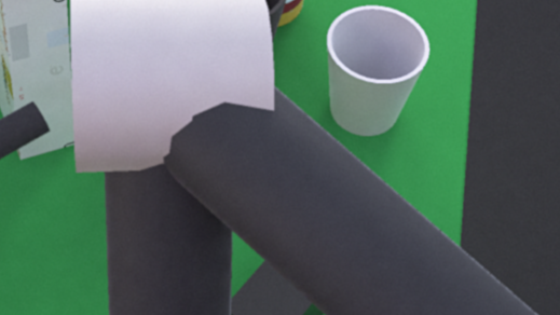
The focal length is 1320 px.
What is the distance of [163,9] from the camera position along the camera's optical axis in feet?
1.857

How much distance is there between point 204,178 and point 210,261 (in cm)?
6.4

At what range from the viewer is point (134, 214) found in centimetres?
59.4

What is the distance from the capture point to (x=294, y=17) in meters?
1.064

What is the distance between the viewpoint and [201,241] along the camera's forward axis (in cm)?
60.3

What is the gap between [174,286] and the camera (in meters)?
0.610

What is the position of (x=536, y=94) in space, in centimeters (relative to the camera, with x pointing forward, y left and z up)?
(190.3, -37.2, 9.1)

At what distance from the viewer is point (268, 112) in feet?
1.835

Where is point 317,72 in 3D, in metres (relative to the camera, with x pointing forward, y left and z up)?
(1.039, -0.030, 0.067)

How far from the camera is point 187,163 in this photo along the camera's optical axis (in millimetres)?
563

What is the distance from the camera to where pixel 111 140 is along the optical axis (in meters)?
0.559

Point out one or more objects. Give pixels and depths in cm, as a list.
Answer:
- cup [377,57]: 101.3 cm
- box [19,4]: 83.8 cm
